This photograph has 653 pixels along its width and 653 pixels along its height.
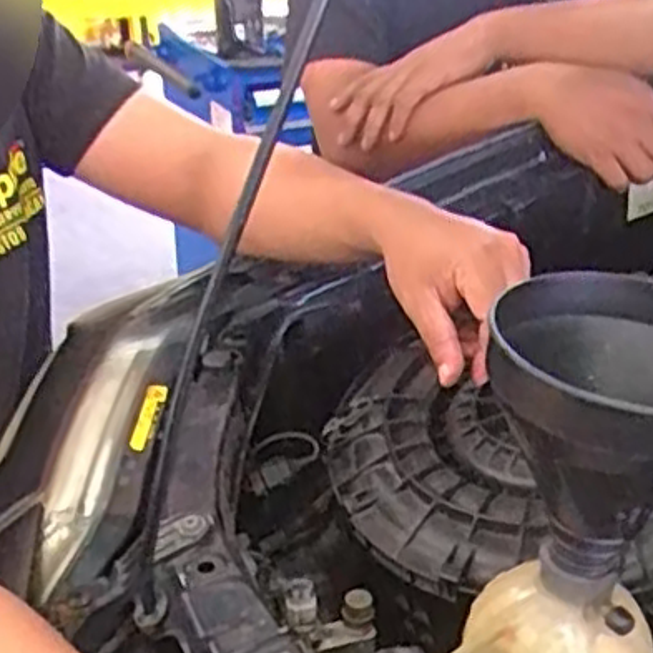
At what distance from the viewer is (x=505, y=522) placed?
62.6 centimetres

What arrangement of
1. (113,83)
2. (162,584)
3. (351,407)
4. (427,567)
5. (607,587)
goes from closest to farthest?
1. (607,587)
2. (162,584)
3. (427,567)
4. (351,407)
5. (113,83)

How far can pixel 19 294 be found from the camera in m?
0.81

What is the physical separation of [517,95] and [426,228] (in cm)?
39.5

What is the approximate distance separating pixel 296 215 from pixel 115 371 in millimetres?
183

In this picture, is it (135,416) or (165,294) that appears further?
(165,294)

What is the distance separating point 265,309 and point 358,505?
19.9 cm

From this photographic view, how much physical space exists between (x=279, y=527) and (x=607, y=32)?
55.7cm

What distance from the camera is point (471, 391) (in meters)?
0.73

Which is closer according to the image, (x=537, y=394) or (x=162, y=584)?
(x=537, y=394)

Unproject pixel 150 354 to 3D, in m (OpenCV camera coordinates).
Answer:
(-0.136, 0.022, 0.749)

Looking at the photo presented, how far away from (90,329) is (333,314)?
0.653ft

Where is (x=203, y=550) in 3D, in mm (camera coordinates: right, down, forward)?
(-69, 126, 531)

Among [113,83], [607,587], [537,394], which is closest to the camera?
[537,394]

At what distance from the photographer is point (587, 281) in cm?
47.0

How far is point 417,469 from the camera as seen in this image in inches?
26.71

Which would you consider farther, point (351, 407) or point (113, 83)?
point (113, 83)

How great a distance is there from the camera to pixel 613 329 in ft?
1.56

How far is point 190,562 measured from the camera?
20.56 inches

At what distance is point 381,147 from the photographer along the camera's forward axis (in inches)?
37.47

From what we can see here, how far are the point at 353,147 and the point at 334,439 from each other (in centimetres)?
34.9

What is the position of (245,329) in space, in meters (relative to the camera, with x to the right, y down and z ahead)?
(-0.064, 0.003, 0.757)

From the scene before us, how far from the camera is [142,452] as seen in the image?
0.64 m
